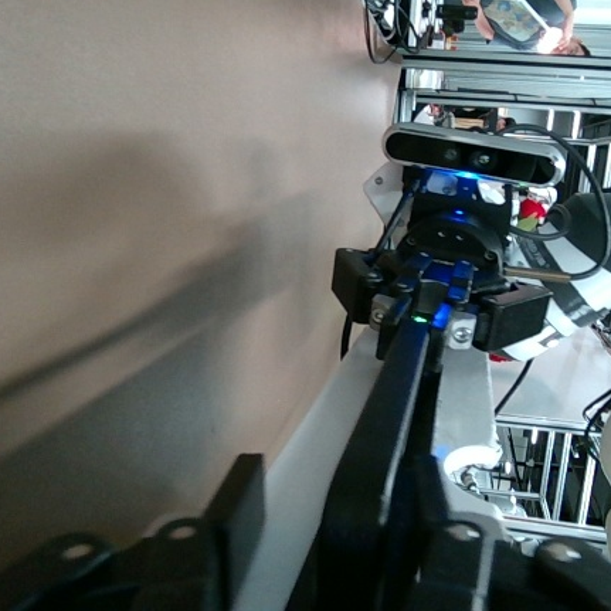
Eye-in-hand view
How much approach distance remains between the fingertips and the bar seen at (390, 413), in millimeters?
11mm
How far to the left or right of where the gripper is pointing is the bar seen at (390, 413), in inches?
0.6in right
